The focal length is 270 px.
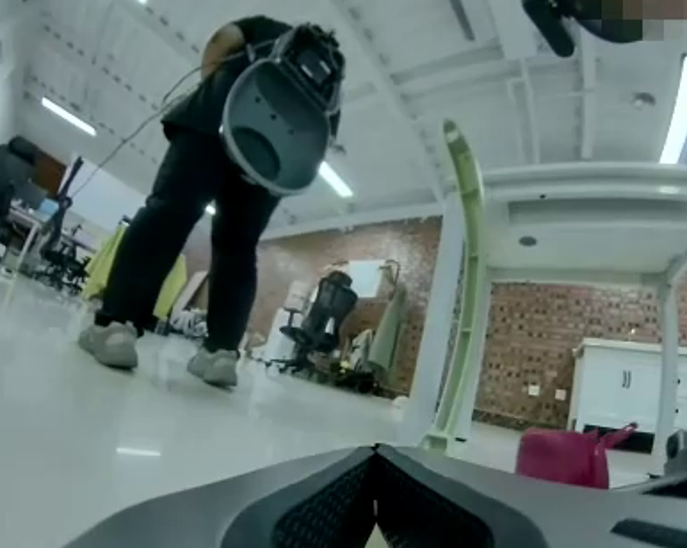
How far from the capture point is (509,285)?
2550 millimetres

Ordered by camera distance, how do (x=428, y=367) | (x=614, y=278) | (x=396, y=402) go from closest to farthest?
(x=428, y=367) < (x=614, y=278) < (x=396, y=402)

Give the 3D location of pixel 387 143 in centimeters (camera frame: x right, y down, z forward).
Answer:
(52.3, -166.4, 327.1)

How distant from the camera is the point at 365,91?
2.709 m

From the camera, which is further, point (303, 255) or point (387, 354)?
point (303, 255)

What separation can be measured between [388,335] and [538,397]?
1555 millimetres

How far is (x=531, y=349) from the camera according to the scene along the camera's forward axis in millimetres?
2139

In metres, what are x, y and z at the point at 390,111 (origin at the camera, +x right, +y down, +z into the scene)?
(0.494, -1.846, 2.832)

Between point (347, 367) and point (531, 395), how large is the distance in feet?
5.849

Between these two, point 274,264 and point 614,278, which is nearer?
point 614,278

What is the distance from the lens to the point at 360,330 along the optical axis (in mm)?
3388

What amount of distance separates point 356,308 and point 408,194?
188.3cm

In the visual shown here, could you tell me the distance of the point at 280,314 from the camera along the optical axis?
399.4cm

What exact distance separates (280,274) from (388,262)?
8.355 feet

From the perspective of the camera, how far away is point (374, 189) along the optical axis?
4118 mm

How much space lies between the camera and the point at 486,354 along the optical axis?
2368 millimetres

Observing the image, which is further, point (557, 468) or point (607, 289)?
point (607, 289)

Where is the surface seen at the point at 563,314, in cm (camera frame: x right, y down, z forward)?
(211.4, 32.8, 210.0)

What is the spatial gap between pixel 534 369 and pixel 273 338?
3.285 meters

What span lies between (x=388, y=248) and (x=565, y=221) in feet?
10.510

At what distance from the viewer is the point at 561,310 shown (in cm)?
212.3

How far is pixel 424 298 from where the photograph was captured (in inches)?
121.26

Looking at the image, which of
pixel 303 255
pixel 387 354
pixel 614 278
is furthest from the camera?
pixel 303 255
